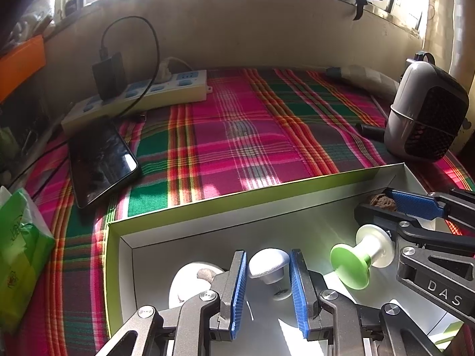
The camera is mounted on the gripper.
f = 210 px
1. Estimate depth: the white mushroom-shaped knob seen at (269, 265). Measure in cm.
10.8 cm
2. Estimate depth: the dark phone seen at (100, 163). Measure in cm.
15.7 cm
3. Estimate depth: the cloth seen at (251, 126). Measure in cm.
22.0 cm
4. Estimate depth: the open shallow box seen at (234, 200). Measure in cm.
12.2 cm
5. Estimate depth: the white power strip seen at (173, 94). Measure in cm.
22.9 cm
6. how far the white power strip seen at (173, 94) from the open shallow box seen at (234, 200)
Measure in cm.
20.9 cm
